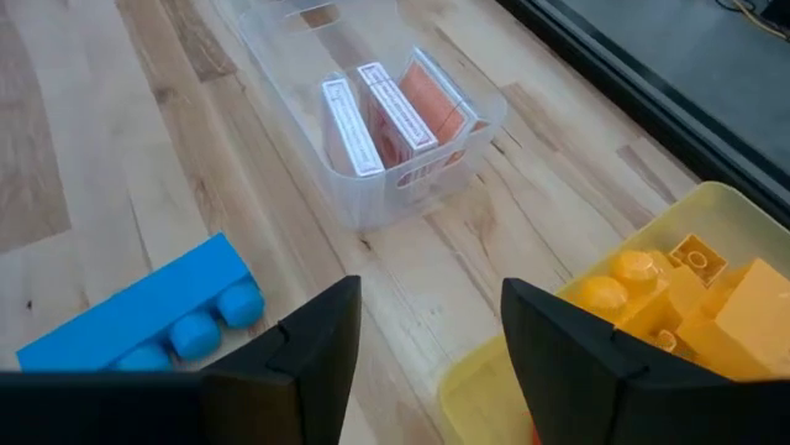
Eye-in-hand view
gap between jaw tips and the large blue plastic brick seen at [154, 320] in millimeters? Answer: 210
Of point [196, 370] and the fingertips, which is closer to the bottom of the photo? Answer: point [196, 370]
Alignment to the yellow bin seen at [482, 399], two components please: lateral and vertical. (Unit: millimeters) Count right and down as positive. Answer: (46, 142)
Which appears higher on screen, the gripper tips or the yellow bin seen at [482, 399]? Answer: the gripper tips
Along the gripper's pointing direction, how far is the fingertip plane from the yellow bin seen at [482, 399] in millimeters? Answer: 109
